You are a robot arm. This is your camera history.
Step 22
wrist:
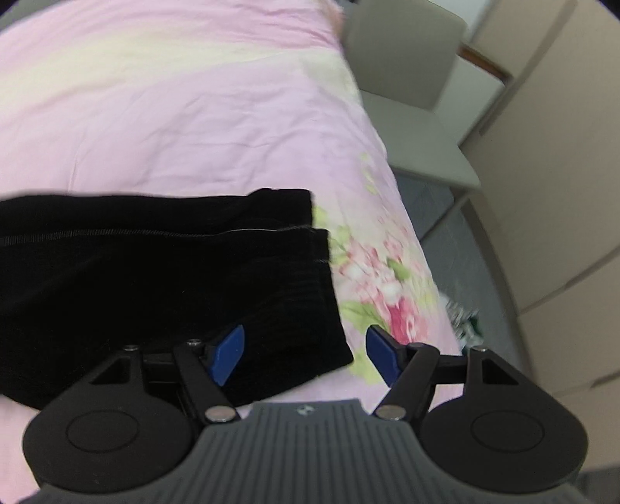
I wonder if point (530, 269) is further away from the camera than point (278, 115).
yes
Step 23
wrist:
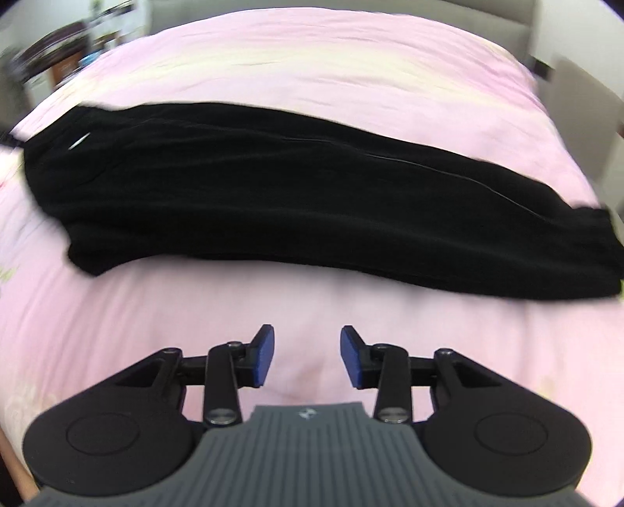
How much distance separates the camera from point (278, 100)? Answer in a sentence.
That's 42.1 cm.
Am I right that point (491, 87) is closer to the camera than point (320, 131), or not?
no
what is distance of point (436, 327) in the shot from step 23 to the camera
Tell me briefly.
Close to 20.7 cm.
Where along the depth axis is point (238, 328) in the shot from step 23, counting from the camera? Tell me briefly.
19.8 cm from the camera.
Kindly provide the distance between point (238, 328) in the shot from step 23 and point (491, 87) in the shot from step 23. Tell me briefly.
Looks like 85.0 cm.
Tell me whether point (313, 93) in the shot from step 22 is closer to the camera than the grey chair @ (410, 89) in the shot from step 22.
yes
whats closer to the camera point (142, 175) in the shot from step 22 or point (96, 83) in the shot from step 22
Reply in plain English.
Point (142, 175) in the shot from step 22, by the look of it.
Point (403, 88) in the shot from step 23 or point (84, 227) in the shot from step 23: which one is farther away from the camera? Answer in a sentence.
Point (403, 88) in the shot from step 23 is farther.
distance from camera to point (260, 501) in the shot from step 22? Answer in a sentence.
Its depth is about 3.2 cm.
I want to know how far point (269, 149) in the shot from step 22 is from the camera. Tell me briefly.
Roughly 30.8 cm from the viewpoint.
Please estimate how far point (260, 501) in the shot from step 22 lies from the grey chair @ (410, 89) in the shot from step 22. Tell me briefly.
Approximately 101.7 cm.
